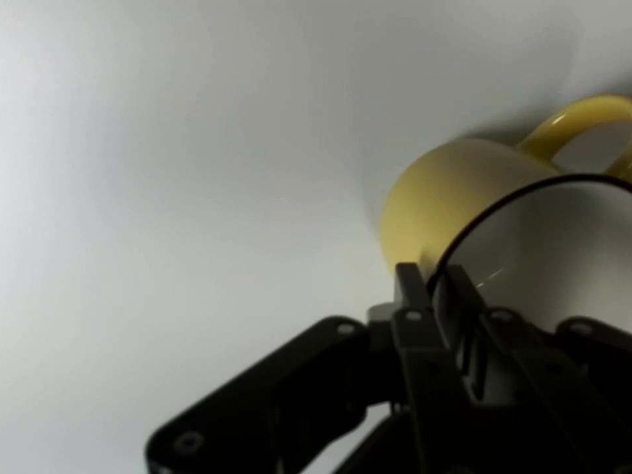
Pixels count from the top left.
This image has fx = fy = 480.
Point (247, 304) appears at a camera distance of 11 in.
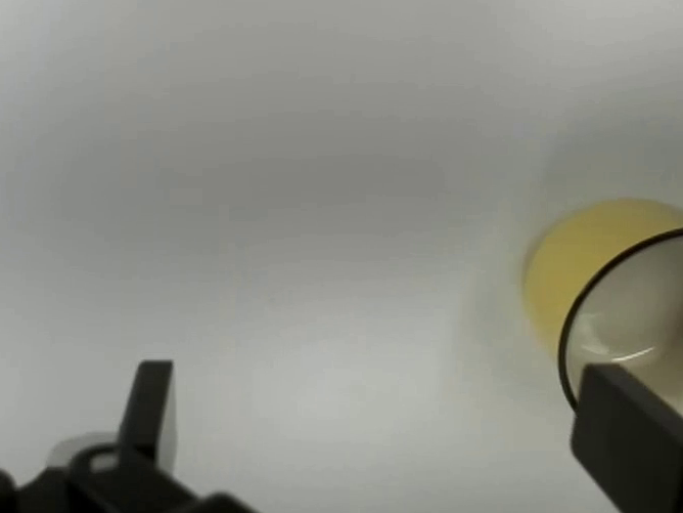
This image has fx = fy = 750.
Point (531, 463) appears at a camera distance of 16 in.
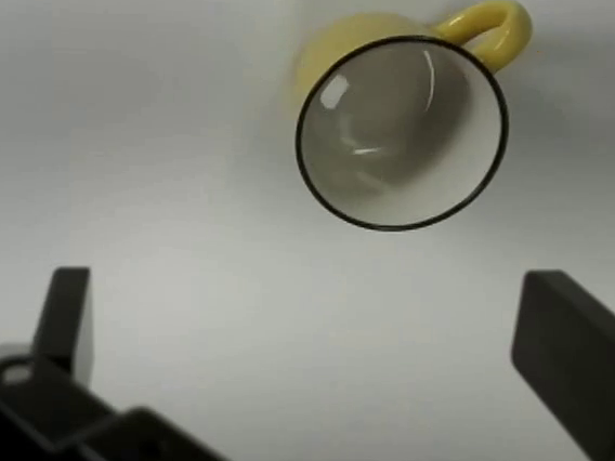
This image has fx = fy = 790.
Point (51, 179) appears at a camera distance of 19 in.
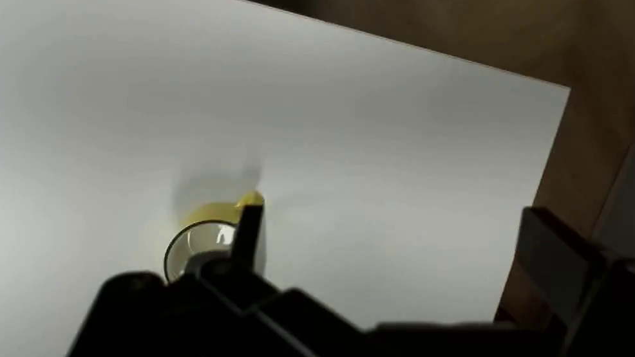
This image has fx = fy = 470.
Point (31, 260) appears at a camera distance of 21 in.
